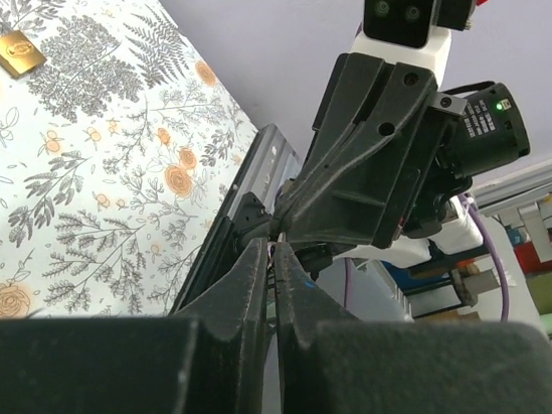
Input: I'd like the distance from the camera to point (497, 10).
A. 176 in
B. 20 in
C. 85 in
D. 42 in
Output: B. 20 in
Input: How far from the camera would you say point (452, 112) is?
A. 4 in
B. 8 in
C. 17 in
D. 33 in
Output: B. 8 in
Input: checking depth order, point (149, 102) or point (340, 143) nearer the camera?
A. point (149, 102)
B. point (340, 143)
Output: B. point (340, 143)
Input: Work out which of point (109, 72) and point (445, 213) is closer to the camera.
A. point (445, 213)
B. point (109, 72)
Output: A. point (445, 213)
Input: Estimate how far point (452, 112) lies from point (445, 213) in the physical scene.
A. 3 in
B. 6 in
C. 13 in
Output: B. 6 in
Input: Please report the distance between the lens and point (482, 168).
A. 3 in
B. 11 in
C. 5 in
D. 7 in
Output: B. 11 in
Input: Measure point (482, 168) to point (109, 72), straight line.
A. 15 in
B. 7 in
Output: A. 15 in
